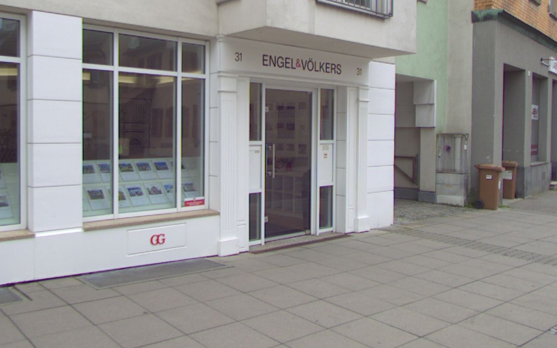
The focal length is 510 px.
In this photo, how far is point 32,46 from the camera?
4.60 meters

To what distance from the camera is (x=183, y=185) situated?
643 cm

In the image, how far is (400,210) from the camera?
411 inches

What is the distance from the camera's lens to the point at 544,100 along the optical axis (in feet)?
52.4

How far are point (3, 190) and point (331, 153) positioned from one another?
4780 mm

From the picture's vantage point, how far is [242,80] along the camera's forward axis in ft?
21.1

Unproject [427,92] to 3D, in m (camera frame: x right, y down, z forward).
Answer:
(3.33, -1.78, 11.95)

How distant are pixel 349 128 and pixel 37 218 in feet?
15.9

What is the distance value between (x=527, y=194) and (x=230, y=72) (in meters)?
10.4

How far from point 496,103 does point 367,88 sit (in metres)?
4.81

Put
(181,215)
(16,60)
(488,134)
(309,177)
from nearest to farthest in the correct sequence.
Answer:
1. (16,60)
2. (181,215)
3. (309,177)
4. (488,134)

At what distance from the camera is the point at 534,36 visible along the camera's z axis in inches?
551

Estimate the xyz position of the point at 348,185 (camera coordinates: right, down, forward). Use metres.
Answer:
(1.07, 0.16, 8.07)

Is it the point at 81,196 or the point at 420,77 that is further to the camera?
the point at 420,77

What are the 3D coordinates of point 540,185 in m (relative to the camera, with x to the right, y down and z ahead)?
(7.07, 0.26, 14.96)

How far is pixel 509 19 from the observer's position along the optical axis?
12.3 meters

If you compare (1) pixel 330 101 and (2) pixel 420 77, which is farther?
(2) pixel 420 77

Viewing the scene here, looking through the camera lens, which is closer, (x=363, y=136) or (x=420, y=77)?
(x=363, y=136)

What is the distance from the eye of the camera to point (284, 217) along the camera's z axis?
9.45 m

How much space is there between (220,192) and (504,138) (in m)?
8.19

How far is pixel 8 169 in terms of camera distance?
202 inches

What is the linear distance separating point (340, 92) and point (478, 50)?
528 centimetres

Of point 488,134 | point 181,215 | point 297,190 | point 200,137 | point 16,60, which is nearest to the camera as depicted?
point 16,60
